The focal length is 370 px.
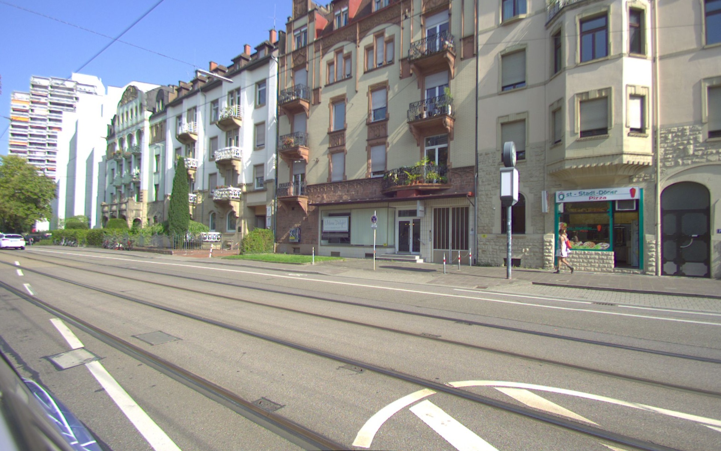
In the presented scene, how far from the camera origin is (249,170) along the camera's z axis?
106 feet

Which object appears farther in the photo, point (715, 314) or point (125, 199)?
point (125, 199)

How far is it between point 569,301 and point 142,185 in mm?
47776

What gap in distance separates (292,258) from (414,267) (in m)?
8.17

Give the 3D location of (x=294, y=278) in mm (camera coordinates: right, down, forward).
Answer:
(-2349, 2061, 14599)

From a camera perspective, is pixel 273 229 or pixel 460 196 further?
pixel 273 229

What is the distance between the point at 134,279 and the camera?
42.3ft

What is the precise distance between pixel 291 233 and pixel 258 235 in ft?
8.19

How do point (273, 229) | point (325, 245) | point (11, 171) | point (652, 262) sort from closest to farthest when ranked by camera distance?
point (652, 262), point (325, 245), point (273, 229), point (11, 171)

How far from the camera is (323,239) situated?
26.6 meters

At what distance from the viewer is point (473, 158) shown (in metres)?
19.7

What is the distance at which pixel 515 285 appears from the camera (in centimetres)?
1309

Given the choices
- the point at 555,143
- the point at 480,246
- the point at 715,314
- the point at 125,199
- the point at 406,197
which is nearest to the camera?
the point at 715,314

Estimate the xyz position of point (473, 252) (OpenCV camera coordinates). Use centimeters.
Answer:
(615, 141, 1938)

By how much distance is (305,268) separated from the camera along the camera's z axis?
61.1 feet

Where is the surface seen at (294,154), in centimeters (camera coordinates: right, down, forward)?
(-466, -516, 2868)

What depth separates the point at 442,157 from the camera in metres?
25.5

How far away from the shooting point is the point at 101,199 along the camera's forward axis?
6019cm

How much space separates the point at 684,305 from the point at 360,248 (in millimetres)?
16456

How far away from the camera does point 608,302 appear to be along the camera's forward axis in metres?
10.4

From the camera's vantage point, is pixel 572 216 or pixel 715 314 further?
pixel 572 216

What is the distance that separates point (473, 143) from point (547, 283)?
906cm

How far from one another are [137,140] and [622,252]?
51631 millimetres
